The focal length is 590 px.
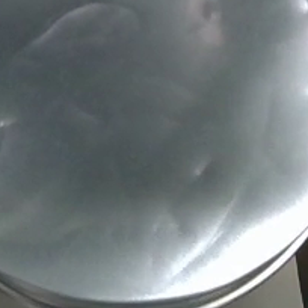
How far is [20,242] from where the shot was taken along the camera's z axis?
92 mm

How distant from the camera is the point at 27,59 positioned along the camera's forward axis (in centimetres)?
10.2

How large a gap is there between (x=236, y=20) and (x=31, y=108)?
3.9 centimetres

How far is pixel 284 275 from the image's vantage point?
192 millimetres

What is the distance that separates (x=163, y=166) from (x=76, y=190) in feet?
0.048

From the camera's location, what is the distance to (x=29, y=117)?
9.8 cm

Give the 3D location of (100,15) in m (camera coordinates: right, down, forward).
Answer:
(-0.010, -0.025, 0.104)

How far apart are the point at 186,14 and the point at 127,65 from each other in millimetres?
14

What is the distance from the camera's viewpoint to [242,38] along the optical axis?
0.102 metres

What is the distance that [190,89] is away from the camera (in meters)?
0.099

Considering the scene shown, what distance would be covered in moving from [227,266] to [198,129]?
2.2 centimetres

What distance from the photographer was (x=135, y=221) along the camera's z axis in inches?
3.67

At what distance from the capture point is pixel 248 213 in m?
0.094

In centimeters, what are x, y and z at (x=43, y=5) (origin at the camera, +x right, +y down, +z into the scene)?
(-2.0, -2.7, 10.5)

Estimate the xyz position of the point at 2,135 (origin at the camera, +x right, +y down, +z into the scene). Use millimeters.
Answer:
(-25, -3, 98)

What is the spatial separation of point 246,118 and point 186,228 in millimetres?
21

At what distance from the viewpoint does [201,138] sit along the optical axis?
9.7cm
